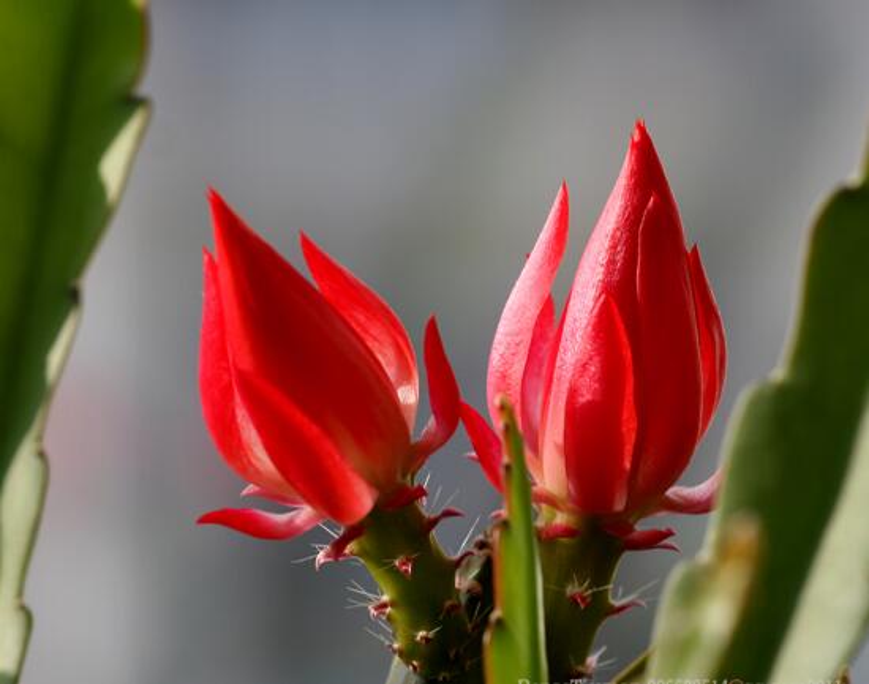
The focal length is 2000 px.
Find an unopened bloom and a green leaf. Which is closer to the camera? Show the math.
Unopened bloom: at (612, 357), depth ≈ 23.1 cm
Green leaf: at (705, 607), depth ≈ 18.9 cm
Compare the depths: 18.9 < 23.1
Closer: green leaf
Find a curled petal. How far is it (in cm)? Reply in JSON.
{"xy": [665, 356], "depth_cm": 23.1}
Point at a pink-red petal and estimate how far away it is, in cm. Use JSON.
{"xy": [601, 280], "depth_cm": 23.2}
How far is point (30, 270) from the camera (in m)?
0.225
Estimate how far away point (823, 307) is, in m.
0.201
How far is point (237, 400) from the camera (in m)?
0.235
